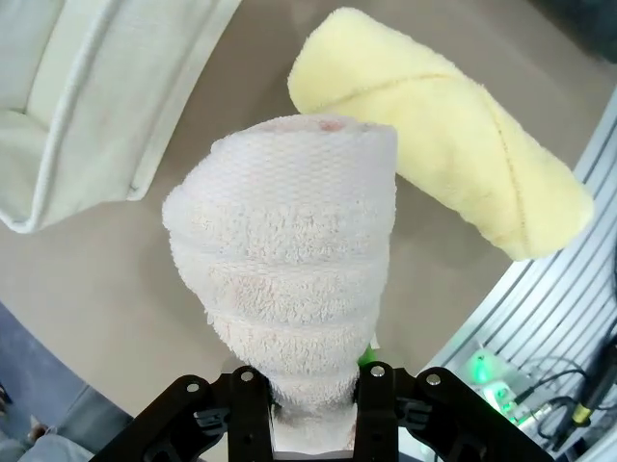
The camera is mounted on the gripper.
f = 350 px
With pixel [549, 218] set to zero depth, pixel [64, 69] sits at 8.6 cm.
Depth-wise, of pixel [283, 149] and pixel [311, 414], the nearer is pixel [283, 149].
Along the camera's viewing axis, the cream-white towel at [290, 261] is 8.5 cm out.
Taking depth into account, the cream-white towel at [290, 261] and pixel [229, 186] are 2.3 cm apart.
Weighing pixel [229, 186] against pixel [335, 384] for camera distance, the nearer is pixel [229, 186].
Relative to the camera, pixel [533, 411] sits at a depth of 43.2 cm.
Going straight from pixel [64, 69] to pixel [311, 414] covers 38.4 cm.
